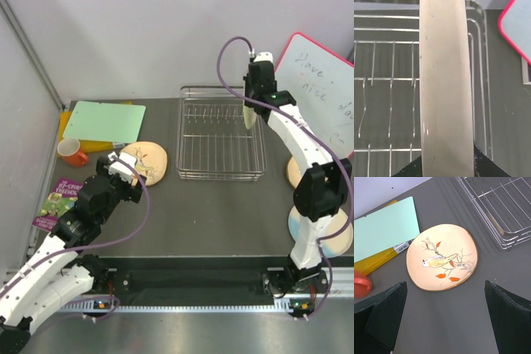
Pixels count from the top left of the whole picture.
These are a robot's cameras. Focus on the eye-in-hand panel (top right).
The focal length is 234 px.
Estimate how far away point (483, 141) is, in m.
0.378
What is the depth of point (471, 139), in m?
0.073
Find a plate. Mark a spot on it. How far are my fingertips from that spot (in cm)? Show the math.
Where the fingertips would meet: pixel (454, 140), depth ≈ 14.9 cm
Plate: pixel (443, 53), depth ≈ 7.4 cm
Forward = object depth - fingertip depth = 7.4 - 14.9 = -7.5 cm
Right of the fingertips ≈ -0.1 cm
Down from the fingertips ≈ -3.8 cm
Distance = √(forward² + right² + down²) = √((-7.5)² + (-0.1)² + (-3.8)²) = 8.4 cm
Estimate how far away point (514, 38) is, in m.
0.381
